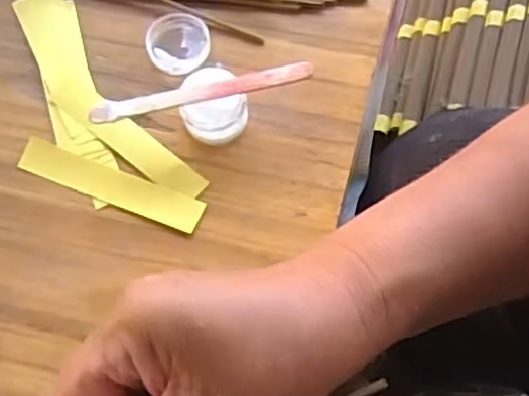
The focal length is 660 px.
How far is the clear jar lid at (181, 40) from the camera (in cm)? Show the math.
Edge pixels: (145, 44), (210, 44)
Actual span ≈ 4.0 cm
Apparent span = 210 − 145 = 65 px
Distance from the camera = focal length × actual span / apparent span = 660 × 4.0 / 65 = 40.6 cm
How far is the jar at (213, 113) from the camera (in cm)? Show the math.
Edge pixels: (213, 66), (213, 146)
Actual span ≈ 4.5 cm
Apparent span = 146 − 66 = 80 px
Distance from the camera = focal length × actual span / apparent span = 660 × 4.5 / 80 = 37.1 cm
